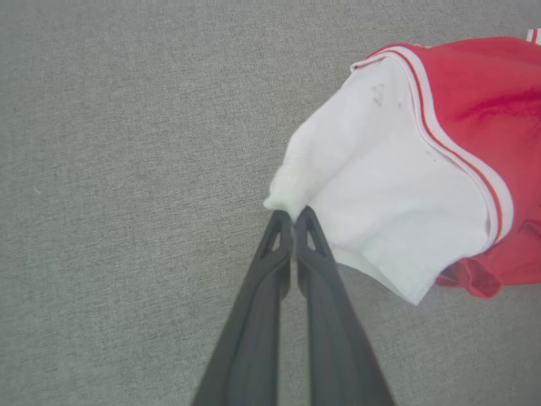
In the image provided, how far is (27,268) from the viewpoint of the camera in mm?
187

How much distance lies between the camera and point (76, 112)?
213 mm

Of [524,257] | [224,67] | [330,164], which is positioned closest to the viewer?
[330,164]

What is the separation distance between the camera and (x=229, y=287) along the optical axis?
177 millimetres

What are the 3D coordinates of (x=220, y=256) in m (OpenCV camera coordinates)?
(-0.032, 0.034, 0.181)

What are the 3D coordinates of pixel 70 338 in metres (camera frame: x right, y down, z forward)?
(-0.119, 0.081, 0.176)

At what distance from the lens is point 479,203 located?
128 mm

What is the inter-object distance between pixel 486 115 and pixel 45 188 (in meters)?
0.28

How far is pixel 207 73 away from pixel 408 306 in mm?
222

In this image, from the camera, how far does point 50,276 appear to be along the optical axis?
7.26 inches

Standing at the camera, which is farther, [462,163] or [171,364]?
[171,364]

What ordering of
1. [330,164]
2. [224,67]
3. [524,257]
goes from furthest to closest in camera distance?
[224,67], [524,257], [330,164]

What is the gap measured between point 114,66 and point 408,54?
0.21 meters

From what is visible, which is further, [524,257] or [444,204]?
[524,257]

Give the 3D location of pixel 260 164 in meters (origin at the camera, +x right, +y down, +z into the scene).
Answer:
(-0.007, -0.026, 0.193)

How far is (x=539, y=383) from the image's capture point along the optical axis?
0.537ft

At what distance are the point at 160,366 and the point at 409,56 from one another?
22.8cm

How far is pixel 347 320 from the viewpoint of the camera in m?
0.06

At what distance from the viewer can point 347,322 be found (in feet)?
0.20

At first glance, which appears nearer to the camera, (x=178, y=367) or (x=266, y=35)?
(x=178, y=367)

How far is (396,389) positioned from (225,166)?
0.602ft

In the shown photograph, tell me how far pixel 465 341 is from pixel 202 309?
17.3 centimetres

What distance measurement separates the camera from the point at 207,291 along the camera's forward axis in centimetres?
17.8
